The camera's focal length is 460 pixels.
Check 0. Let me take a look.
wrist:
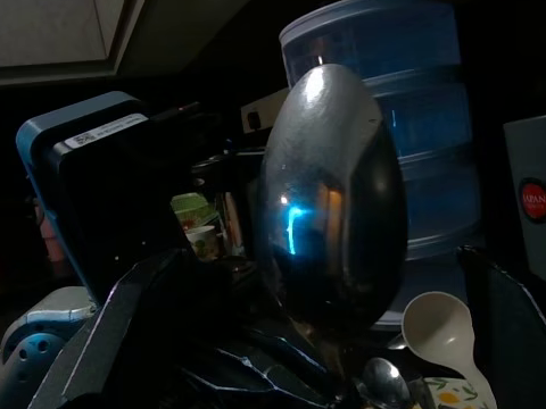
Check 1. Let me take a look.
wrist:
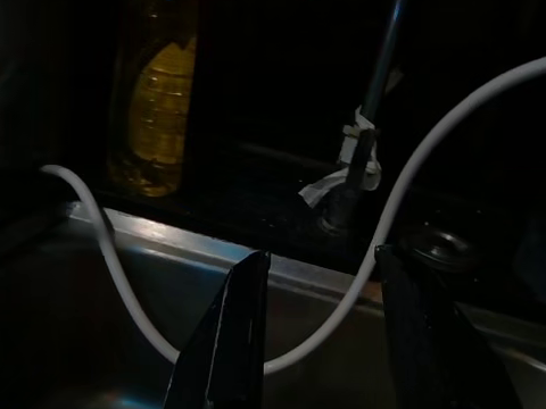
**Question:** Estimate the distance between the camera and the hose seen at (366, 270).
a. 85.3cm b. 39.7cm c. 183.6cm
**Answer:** b

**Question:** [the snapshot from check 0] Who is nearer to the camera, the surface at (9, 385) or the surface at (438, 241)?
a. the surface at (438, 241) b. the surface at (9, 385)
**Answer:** b

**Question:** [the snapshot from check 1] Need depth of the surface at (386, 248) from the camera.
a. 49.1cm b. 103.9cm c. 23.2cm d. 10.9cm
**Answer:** d

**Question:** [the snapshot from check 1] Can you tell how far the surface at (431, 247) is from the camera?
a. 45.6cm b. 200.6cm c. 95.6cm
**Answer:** a

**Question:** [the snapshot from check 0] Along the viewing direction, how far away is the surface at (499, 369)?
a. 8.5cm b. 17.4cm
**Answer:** a

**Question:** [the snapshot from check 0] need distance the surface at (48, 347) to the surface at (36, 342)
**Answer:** 0.6cm.

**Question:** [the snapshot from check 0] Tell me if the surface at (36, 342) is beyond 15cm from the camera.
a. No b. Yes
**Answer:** b

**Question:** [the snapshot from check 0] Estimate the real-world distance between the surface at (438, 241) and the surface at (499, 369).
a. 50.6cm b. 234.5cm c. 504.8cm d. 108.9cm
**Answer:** a

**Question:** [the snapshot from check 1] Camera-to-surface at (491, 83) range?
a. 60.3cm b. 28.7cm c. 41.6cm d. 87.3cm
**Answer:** b

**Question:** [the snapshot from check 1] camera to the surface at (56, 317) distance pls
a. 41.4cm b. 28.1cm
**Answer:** a

